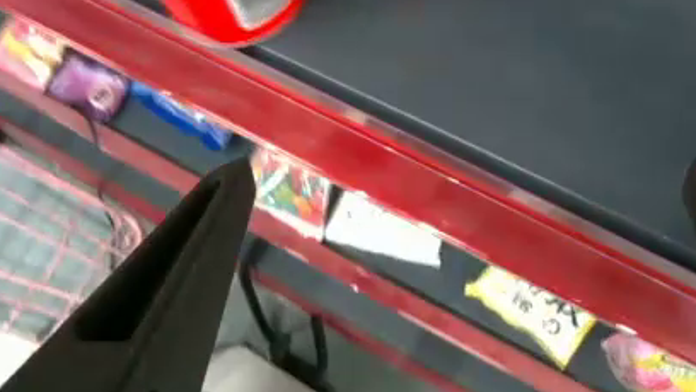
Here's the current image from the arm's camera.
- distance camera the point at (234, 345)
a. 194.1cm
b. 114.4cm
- b. 114.4cm
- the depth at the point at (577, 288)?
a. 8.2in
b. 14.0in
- a. 8.2in
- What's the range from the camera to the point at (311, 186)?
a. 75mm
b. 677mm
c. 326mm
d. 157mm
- b. 677mm
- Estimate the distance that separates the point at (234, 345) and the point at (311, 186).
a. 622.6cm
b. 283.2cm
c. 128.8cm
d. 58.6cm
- d. 58.6cm
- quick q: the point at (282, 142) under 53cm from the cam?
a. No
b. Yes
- b. Yes
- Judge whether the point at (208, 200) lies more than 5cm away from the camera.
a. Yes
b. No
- a. Yes
